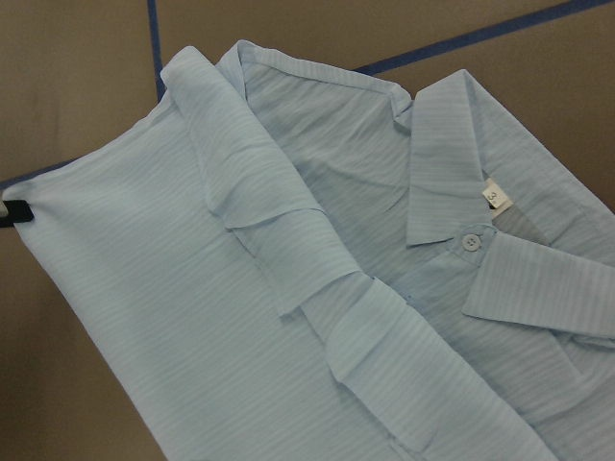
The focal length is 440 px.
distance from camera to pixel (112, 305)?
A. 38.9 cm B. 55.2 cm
A
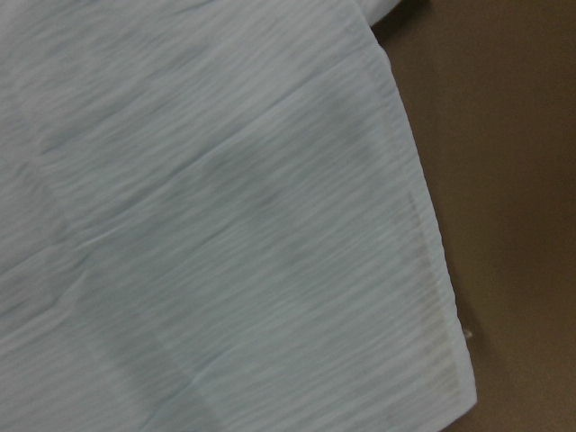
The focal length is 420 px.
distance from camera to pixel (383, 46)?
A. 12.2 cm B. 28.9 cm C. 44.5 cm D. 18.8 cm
D
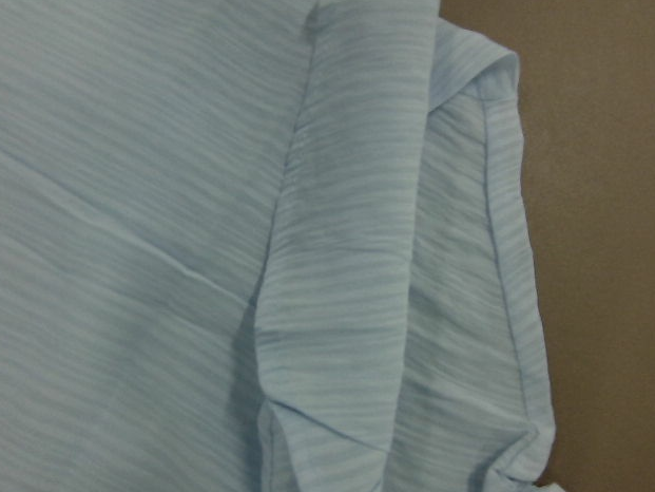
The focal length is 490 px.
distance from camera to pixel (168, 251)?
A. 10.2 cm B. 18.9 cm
B
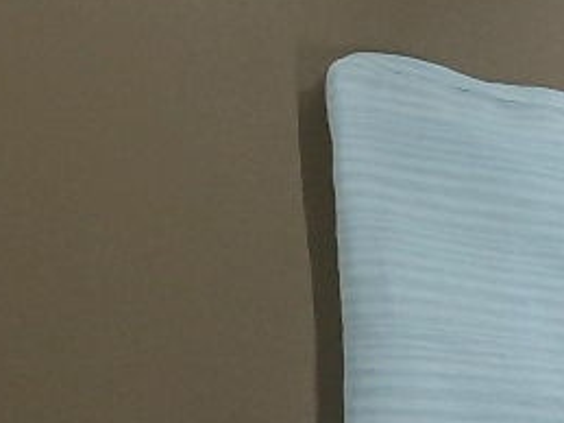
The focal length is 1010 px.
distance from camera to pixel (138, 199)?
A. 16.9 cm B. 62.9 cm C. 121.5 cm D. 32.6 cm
D
